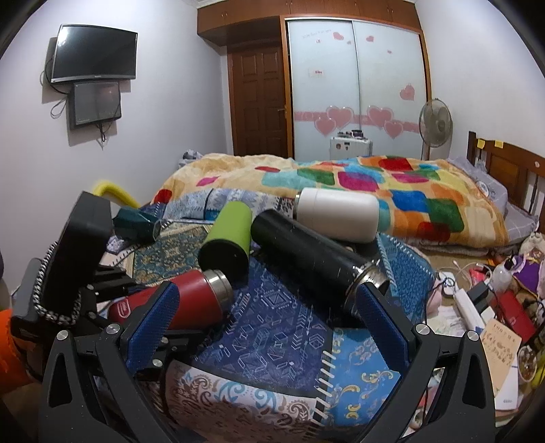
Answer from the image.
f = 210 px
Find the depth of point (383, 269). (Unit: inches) 10.2 inches.
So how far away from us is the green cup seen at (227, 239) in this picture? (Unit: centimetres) 24.4 centimetres from the camera.
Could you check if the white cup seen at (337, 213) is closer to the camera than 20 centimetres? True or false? False
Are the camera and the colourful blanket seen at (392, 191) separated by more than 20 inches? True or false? True
